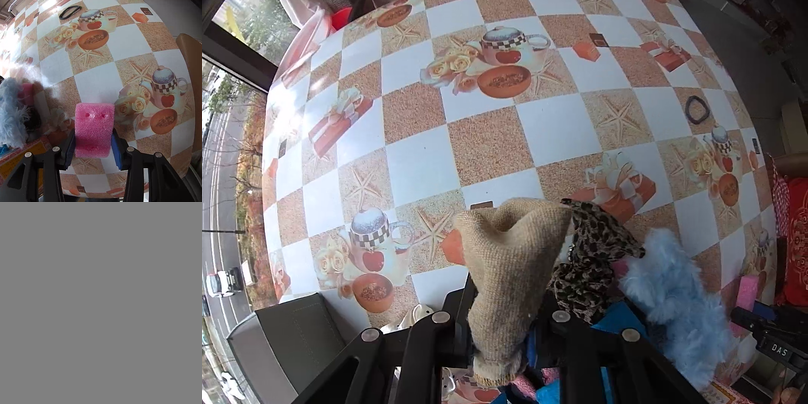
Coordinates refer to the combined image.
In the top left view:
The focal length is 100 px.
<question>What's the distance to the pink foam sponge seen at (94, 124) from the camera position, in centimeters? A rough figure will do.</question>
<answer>Somewhere near 10 cm.</answer>
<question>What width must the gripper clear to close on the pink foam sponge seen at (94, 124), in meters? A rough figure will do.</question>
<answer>It's about 0.04 m across.</answer>
